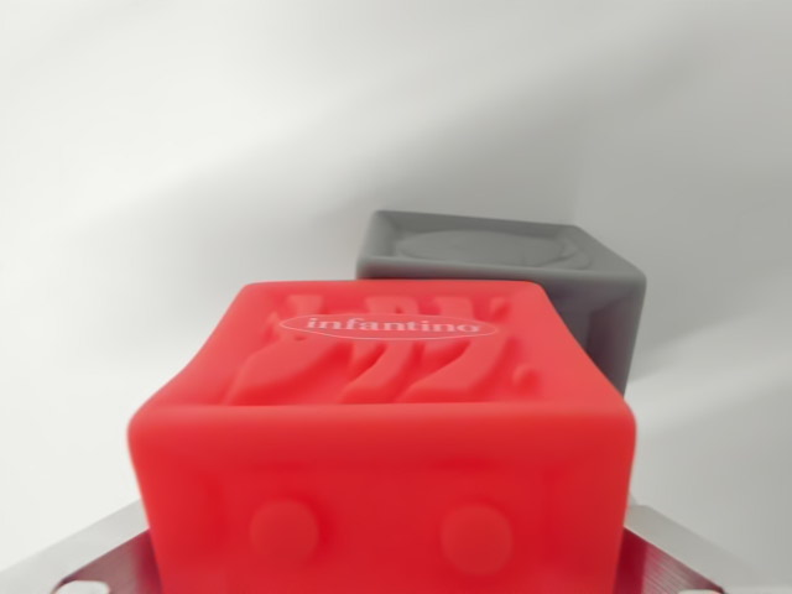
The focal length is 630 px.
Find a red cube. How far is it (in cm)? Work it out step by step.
Pixel: (364, 436)
Opposite edges: (130, 437), (634, 437)
Size in pixels = 634 - 130 = 504 px
True size ≈ 5.4 cm
Depth = focal length * true size / size in pixels = 630 * 5.4 / 504 = 6.8 cm
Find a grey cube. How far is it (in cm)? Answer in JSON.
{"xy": [595, 287], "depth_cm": 11.3}
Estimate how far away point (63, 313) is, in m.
0.172
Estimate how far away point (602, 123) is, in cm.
15.5
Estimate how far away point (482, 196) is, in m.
0.161
